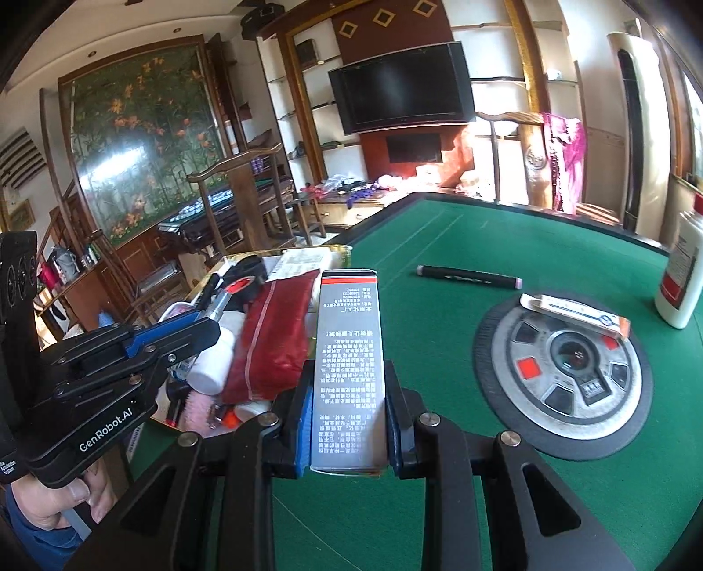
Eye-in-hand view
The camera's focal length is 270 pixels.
> How far into the scene is the point at (x=350, y=197), counting from the camera in centimetres?
231
> Please estimate how far the point at (x=367, y=125) lies from the point at (x=530, y=374). In centimetres, please.
248
> I want to know how far the point at (x=350, y=197) is from the point at (x=196, y=222). In centimetres, please.
139
